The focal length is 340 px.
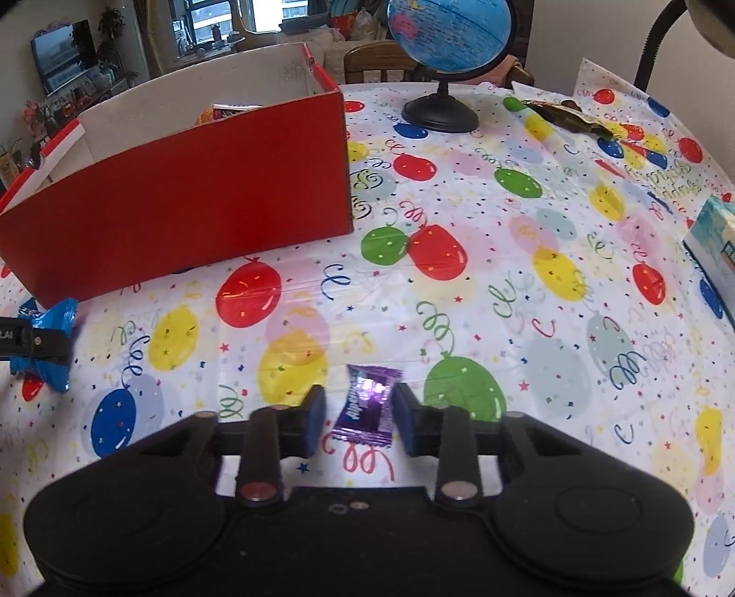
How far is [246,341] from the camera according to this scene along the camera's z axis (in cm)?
19.1

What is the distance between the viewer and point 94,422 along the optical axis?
0.157 metres

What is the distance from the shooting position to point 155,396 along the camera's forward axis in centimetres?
17.0

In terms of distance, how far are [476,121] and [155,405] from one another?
43.3cm

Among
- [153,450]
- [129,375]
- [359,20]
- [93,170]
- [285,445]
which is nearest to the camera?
[153,450]

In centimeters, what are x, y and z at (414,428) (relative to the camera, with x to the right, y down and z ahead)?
(1.6, 3.4, 9.6)

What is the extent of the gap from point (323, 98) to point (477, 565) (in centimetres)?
19.0

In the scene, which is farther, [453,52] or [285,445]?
[453,52]

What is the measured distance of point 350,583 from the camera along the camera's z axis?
3.7 centimetres

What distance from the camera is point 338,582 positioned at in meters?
0.037

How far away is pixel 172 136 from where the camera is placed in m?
0.140

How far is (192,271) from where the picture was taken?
8.87 inches

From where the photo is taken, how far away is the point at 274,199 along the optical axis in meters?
0.198

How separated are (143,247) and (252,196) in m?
0.087

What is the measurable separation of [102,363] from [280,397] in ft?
0.438

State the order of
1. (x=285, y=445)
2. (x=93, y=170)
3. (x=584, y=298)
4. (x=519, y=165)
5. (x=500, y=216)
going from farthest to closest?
(x=519, y=165), (x=500, y=216), (x=584, y=298), (x=93, y=170), (x=285, y=445)

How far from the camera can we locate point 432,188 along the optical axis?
274mm

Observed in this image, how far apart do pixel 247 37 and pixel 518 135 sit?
4.359 meters

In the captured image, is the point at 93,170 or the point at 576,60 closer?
the point at 93,170

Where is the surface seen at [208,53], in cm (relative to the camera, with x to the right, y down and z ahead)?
(-144.7, -245.5, 230.7)

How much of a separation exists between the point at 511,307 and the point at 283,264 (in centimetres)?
15.1

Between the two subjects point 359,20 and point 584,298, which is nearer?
point 584,298

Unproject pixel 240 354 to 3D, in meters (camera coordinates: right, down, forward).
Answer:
(-0.068, 0.023, 0.186)
